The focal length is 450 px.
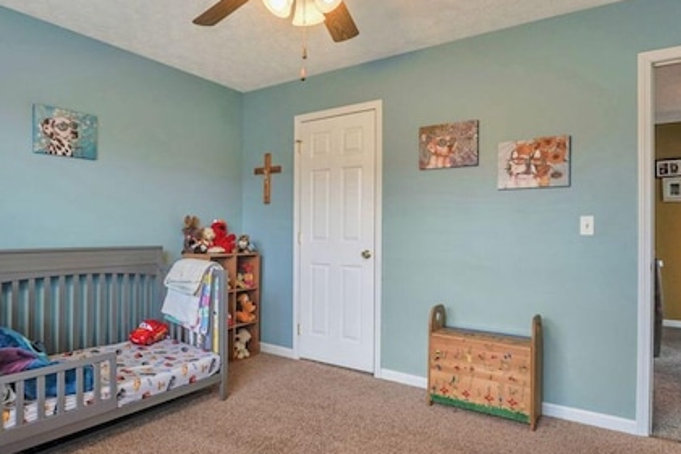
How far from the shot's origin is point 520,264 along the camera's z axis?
9.83 ft

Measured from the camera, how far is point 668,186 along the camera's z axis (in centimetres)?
564

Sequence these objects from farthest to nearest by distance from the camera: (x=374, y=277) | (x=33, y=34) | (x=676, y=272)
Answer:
(x=676, y=272) > (x=374, y=277) > (x=33, y=34)

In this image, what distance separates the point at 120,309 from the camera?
3.08 meters

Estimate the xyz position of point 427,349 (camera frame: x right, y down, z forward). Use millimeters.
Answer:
(582, 844, 3173)

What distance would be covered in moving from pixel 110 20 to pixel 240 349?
268 centimetres

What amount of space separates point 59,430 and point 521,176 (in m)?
2.94

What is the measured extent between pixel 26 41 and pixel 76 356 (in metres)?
1.94

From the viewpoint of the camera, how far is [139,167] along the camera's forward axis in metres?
3.30

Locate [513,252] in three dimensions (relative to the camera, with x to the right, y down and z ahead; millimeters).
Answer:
(1087, 167, 3014)

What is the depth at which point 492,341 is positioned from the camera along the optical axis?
9.21 ft

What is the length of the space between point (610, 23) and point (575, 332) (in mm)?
1787

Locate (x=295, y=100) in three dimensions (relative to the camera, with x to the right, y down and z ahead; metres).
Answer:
(-0.41, -1.09, 3.92)

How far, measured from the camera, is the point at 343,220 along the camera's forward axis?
3.67 meters

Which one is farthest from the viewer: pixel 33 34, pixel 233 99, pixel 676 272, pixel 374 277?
pixel 676 272

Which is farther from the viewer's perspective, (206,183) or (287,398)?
(206,183)

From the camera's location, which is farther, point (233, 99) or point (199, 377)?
point (233, 99)

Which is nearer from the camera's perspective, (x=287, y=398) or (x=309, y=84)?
(x=287, y=398)

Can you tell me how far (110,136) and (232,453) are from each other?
7.41 ft

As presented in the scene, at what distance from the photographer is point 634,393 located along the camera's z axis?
2.68m

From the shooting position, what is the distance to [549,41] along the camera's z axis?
9.49 ft

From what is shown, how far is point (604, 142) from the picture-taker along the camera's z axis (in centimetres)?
276

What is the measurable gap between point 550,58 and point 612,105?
1.48ft
